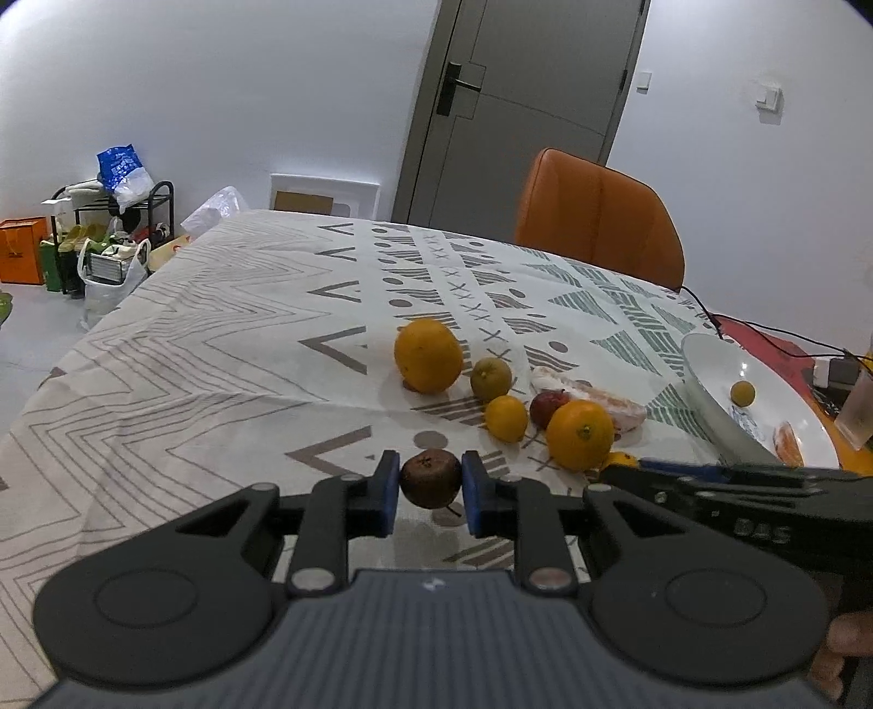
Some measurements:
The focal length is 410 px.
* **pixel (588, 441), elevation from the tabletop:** 0.022m
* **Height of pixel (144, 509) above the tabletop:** 0.000m
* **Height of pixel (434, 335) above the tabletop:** 0.032m
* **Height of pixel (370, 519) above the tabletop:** 0.059m
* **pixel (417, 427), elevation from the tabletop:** 0.000m
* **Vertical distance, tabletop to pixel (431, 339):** 0.031m
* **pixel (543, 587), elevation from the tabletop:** 0.089m
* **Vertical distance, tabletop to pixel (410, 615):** 0.087m
